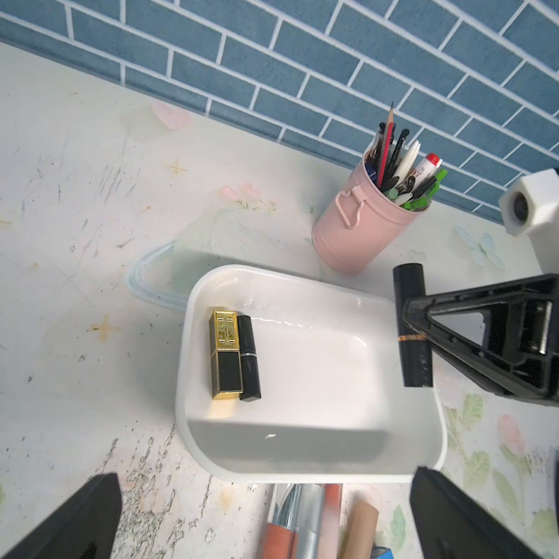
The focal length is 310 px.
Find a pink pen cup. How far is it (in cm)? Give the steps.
Pixel: (360, 224)
Edge pixels: (335, 197), (384, 247)
Size in the image = √((384 − 335)² + (247 − 197)²) = 70 px
Physical size ≈ 8.3 cm
Depth = focal length × physical size / size in the image = 310 × 8.3 / 70 = 36.8 cm
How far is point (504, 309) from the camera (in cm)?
17.7
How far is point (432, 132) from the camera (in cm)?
52.7
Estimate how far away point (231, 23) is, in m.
0.398
